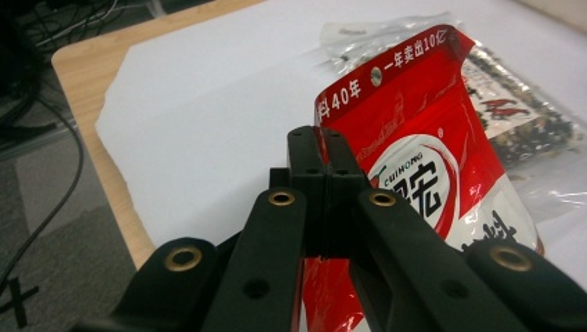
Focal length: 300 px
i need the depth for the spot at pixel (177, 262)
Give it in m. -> It's about 0.060 meters away.
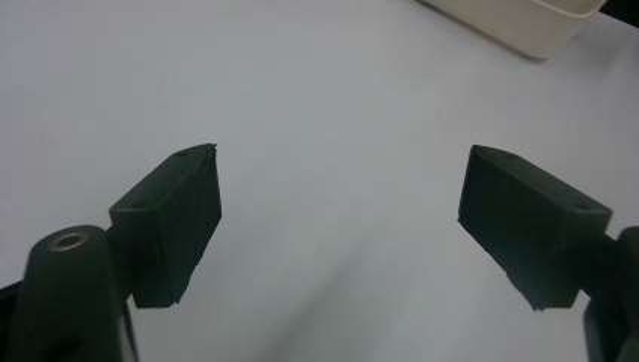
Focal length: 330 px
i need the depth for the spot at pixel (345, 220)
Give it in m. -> It's about 0.187 meters away.
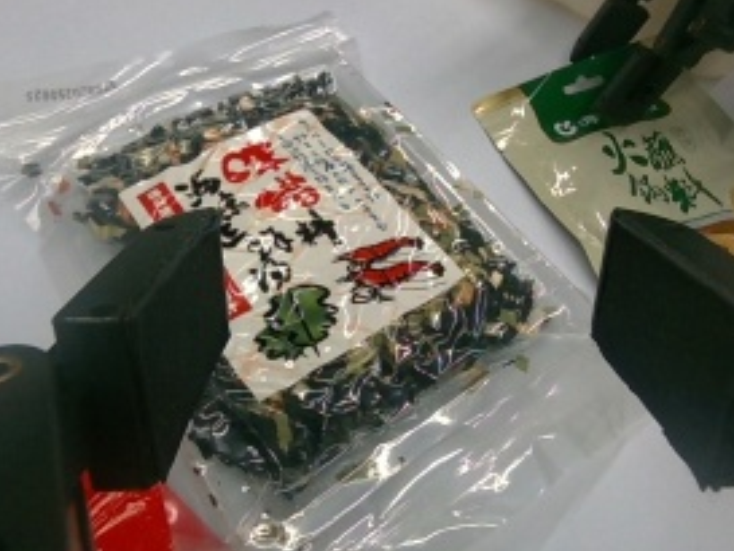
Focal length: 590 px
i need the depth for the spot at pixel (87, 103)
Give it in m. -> It's about 0.283 meters away.
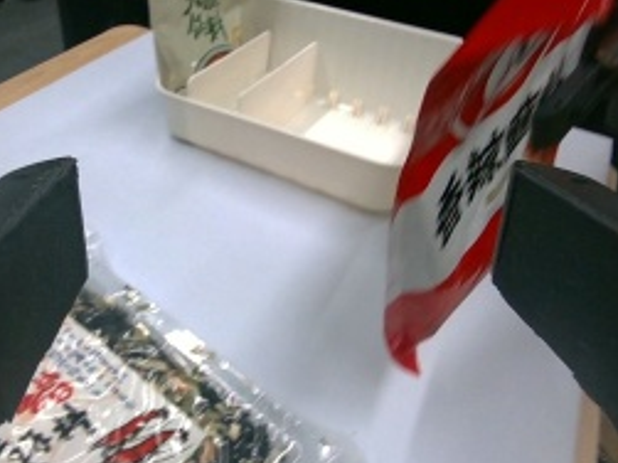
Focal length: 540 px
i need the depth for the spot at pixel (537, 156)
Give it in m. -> It's about 0.259 meters away.
